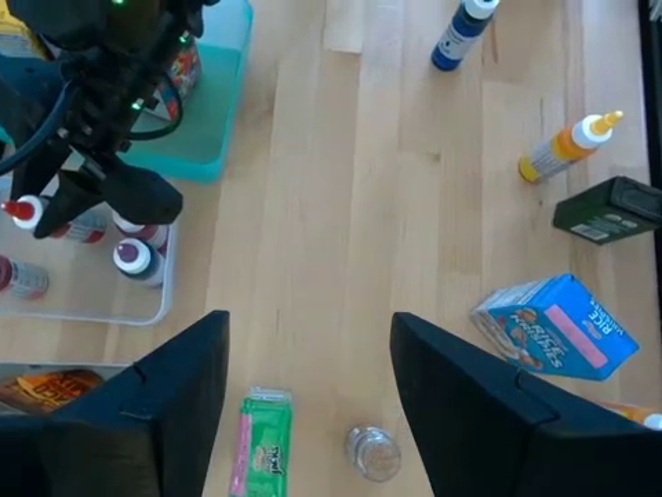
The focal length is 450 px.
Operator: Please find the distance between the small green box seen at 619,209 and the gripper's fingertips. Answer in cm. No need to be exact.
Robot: About 43 centimeters from the small green box.
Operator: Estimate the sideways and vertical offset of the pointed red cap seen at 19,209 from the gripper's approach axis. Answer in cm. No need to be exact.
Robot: You'd move 20 centimeters left and 3 centimeters down.
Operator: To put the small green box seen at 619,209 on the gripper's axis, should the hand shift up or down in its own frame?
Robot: Move down.
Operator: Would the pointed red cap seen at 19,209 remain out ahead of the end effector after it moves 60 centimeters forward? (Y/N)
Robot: N
